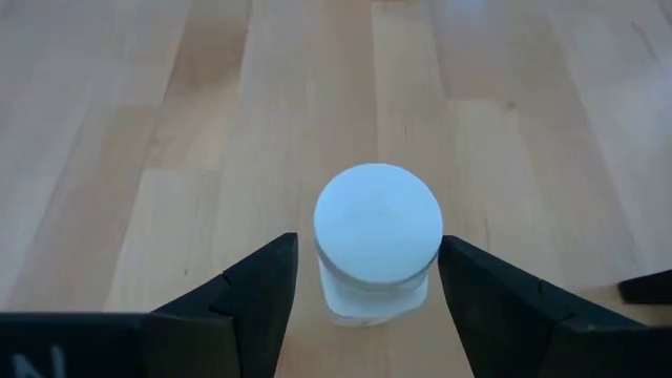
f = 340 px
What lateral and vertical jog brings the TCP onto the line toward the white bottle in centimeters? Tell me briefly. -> Roughly 0.1 cm right and 1.3 cm up.
